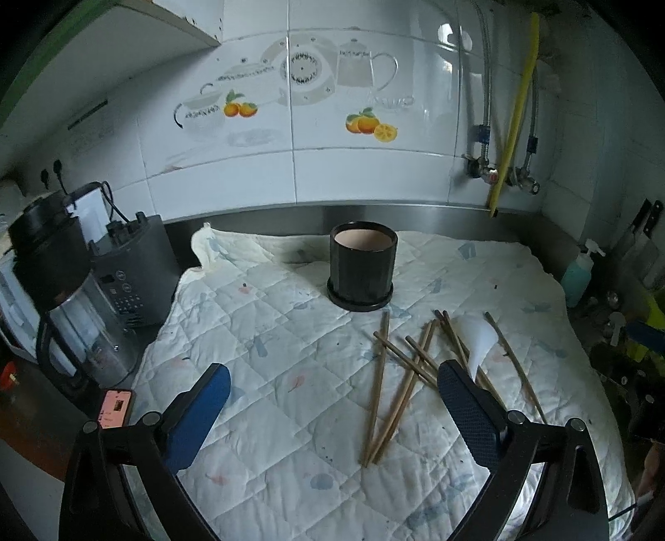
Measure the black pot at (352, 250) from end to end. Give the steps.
True span ≈ 15.1 cm
Opposite edges: (359, 311), (364, 221)
Apparent span = √((364 − 359)² + (311 − 221)²) = 90 px
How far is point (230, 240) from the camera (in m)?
0.49
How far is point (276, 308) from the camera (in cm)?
41.4
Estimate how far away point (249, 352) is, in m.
0.34
